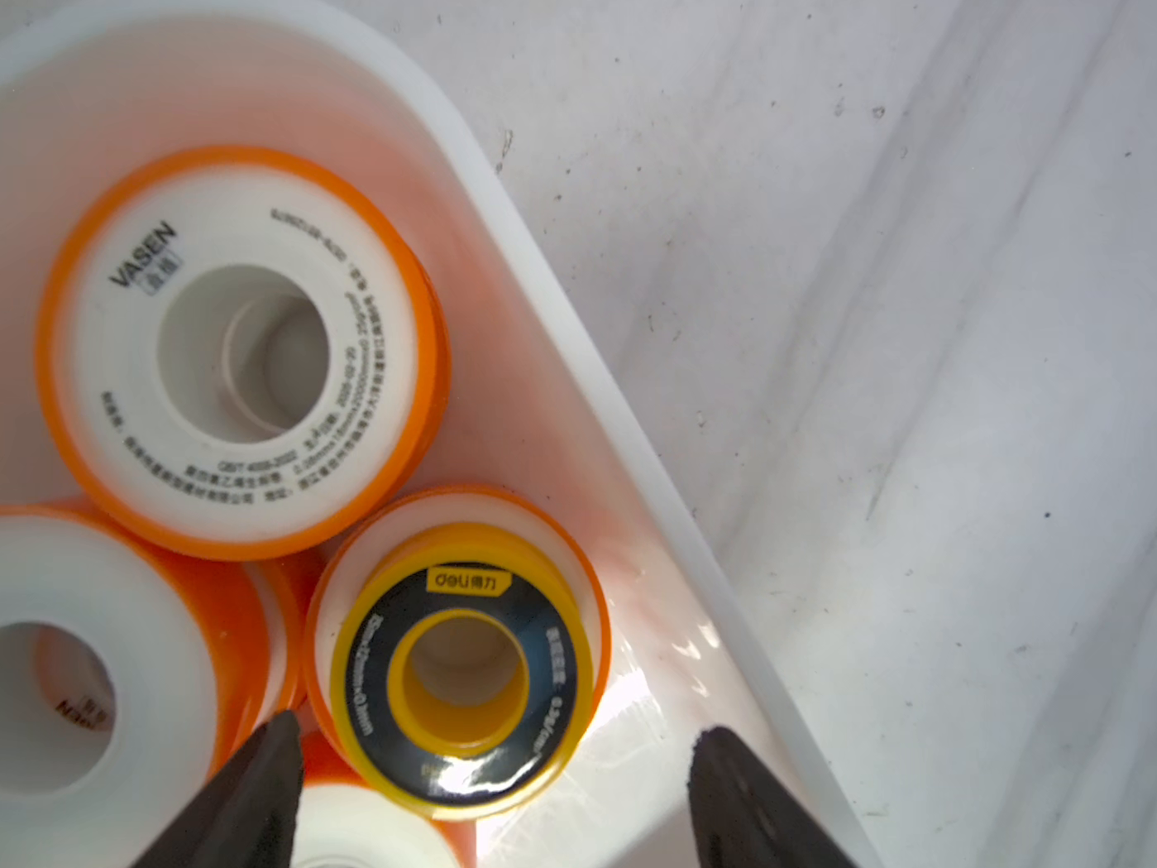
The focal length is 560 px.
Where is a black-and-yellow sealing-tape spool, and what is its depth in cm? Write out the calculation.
Position in the image: (443, 597)
Opposite edges: (352, 608), (576, 739)
Size in pixels = √((576 - 352)² + (739 - 608)²) = 259 px
Physical size ≈ 5.4 cm
Depth = focal length · physical size / size in pixels = 560 · 5.4 / 259 = 11.7 cm
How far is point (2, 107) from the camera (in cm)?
9.0
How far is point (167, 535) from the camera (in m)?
0.100
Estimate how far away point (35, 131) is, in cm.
9.6
